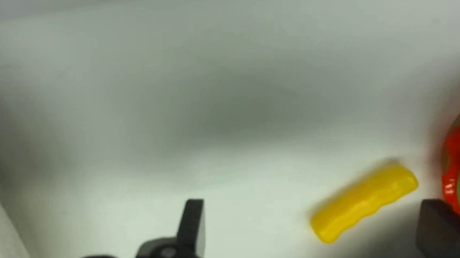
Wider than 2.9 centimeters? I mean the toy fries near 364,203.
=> Nope.
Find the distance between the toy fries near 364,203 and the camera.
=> I'd estimate 189 millimeters.
